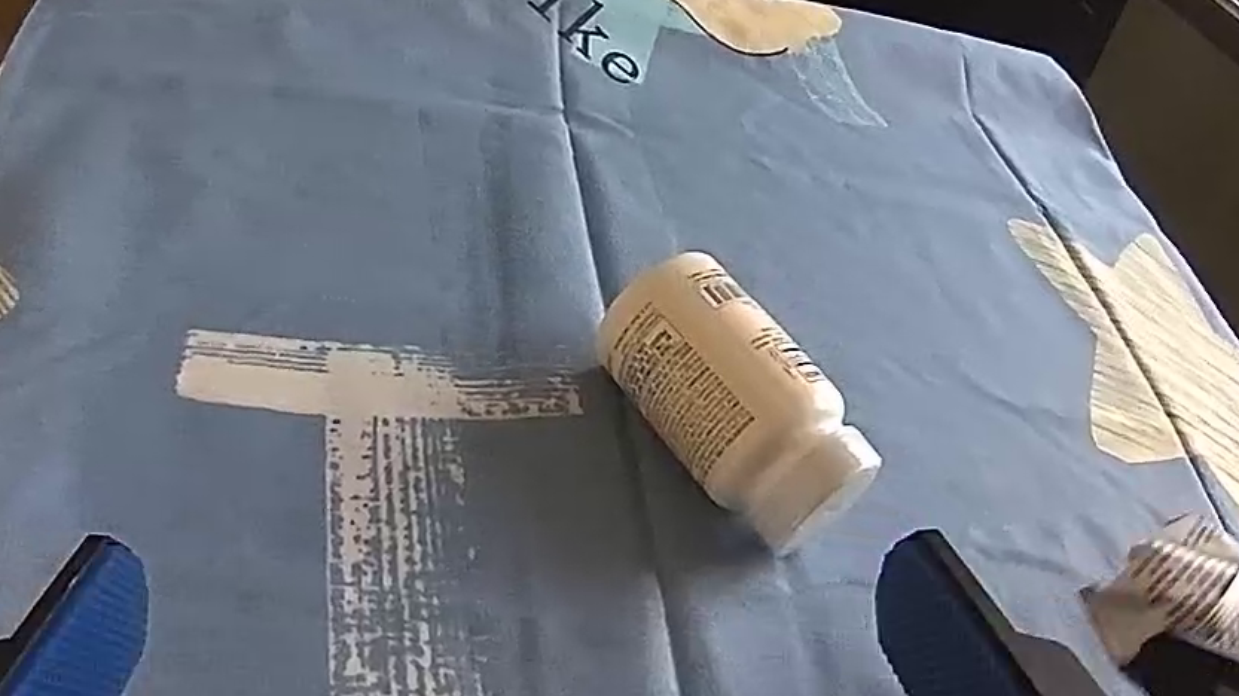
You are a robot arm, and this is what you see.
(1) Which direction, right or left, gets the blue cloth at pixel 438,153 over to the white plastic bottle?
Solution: right
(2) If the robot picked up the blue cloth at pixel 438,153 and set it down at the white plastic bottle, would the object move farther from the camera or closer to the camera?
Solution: closer
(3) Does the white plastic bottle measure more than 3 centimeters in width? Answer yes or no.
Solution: Yes.
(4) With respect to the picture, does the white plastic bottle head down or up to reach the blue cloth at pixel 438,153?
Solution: up
